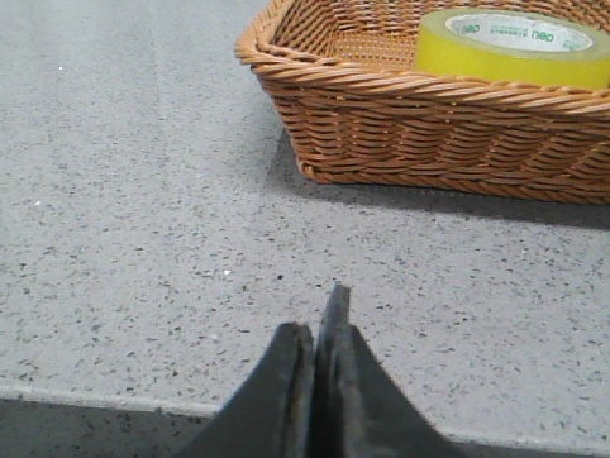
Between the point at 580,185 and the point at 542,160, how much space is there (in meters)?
0.028

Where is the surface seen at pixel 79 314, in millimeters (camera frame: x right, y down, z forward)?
(-78, 30, 218)

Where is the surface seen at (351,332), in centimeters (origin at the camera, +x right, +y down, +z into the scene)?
(0.8, 1.8, 11.1)

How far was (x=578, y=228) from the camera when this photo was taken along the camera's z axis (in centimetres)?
29.1

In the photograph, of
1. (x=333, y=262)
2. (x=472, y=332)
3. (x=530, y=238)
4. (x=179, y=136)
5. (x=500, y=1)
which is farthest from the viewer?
(x=500, y=1)

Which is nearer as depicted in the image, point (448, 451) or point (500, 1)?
point (448, 451)

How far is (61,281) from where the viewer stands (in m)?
0.234

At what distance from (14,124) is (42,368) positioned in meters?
0.207

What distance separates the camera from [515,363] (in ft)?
0.685

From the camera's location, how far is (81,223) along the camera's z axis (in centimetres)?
26.9

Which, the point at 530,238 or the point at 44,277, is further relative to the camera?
the point at 530,238

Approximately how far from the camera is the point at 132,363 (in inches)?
7.85

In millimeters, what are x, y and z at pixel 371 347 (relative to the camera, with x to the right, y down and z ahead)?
(23, 41, 212)

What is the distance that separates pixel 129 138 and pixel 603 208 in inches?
9.99

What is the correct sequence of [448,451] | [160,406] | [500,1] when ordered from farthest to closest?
[500,1], [160,406], [448,451]

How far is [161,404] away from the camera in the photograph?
0.611 ft

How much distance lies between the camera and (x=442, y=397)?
0.635 ft

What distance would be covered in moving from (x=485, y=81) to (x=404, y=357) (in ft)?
0.400

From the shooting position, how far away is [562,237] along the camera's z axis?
28.3cm

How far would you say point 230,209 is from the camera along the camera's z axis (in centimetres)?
28.7

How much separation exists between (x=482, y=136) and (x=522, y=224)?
4.9 centimetres

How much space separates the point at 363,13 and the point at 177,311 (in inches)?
15.81

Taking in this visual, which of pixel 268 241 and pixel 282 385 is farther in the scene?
pixel 268 241
